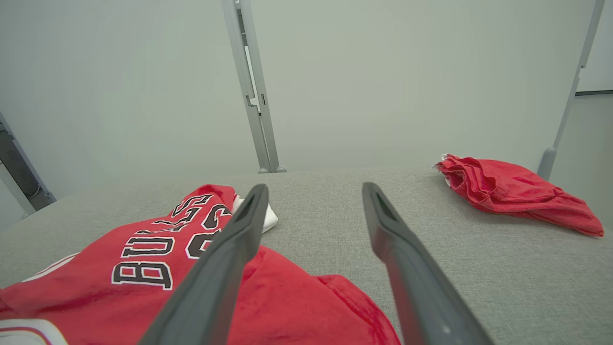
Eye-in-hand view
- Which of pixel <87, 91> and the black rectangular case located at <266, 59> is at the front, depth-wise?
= not in this picture
- Range to pixel <339, 94> (cm)? No need to be exact. Just the number.
= 75
- How much distance separates the camera from pixel <503, 274> (cm)? No need to be exact. Just the number.
= 24
- Locate any garment and estimate the distance from the camera (cm).
= <143, 268>, 25 cm
